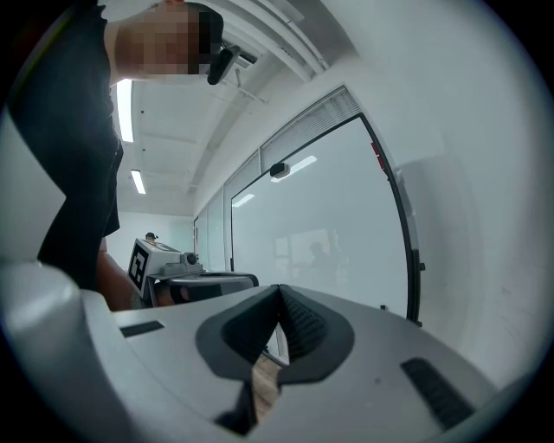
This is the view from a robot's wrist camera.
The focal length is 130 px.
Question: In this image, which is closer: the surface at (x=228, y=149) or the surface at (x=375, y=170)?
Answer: the surface at (x=375, y=170)

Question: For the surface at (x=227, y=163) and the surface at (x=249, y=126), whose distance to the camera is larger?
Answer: the surface at (x=227, y=163)

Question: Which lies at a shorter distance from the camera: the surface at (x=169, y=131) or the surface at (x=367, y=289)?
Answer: the surface at (x=367, y=289)

